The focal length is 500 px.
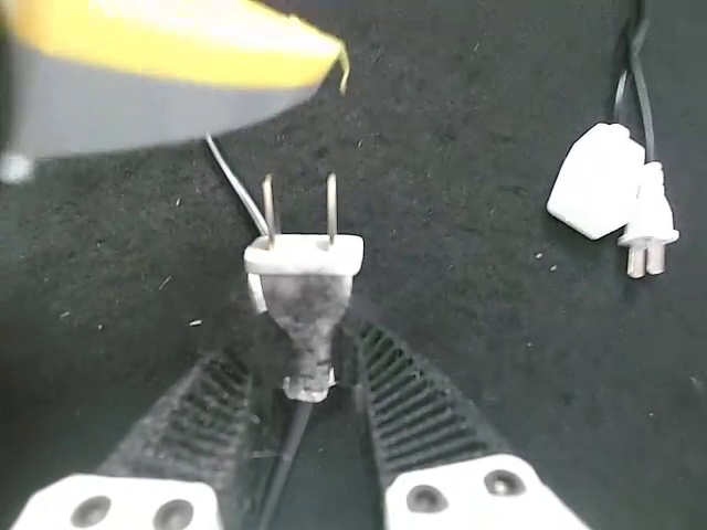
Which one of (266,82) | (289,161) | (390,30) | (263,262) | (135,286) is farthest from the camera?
(390,30)

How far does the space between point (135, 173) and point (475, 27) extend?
0.182m

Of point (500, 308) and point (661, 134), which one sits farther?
point (661, 134)

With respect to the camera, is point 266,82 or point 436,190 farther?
point 436,190

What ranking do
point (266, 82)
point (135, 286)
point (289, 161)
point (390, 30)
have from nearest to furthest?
1. point (266, 82)
2. point (135, 286)
3. point (289, 161)
4. point (390, 30)

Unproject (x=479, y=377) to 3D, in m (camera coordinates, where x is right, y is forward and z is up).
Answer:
(0.055, 0.206, -0.049)

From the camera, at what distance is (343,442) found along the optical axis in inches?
7.38

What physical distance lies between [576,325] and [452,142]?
99mm

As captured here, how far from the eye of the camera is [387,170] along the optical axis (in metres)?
0.223

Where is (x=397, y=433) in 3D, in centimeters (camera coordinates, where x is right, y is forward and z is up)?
(0.9, 8.9, -3.1)

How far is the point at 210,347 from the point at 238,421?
10.1cm

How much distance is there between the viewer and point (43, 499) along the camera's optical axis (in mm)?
63

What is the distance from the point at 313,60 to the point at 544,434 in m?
0.179

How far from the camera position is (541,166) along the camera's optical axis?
243mm

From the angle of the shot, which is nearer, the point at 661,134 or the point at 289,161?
the point at 289,161

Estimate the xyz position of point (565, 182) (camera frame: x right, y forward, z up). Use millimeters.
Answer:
(100, 232, 35)

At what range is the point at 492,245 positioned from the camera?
0.225 meters

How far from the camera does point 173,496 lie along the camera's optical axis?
0.211 ft

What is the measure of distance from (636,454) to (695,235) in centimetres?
11.5

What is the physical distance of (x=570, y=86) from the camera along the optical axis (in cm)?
26.1

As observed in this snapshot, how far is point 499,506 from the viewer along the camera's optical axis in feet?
0.229

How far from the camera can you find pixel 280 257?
4.16 inches

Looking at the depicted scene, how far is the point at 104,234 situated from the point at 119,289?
0.88 inches
